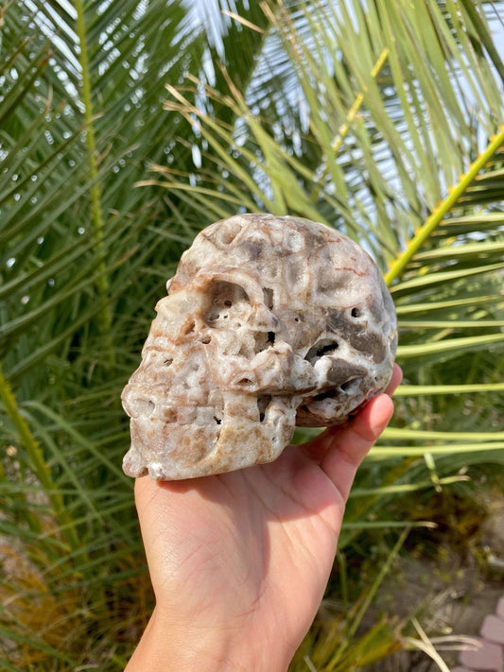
What is the longest measurement of the carved stone skull at [256, 347]? (Unit: cm)
Answer:
13 centimetres
Jaw opening for the carved stone skull at [256, 347]? (Unit: cm)
Answer:
8 centimetres
